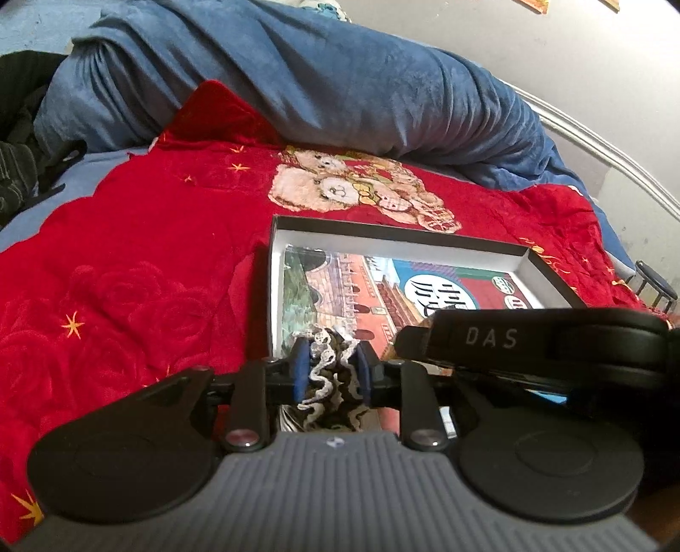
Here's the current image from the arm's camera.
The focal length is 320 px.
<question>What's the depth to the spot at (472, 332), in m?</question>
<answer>Roughly 0.095 metres from the viewpoint.</answer>
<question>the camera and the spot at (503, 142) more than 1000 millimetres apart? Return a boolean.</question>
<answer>false</answer>
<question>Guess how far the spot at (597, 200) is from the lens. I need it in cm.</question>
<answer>It's about 104.4 centimetres away.</answer>
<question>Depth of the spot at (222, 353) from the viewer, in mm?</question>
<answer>It's 179 millimetres away.</answer>
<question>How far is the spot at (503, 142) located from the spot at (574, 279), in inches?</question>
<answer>roughly 16.8 inches</answer>
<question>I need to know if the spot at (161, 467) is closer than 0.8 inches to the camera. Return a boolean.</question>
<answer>false</answer>
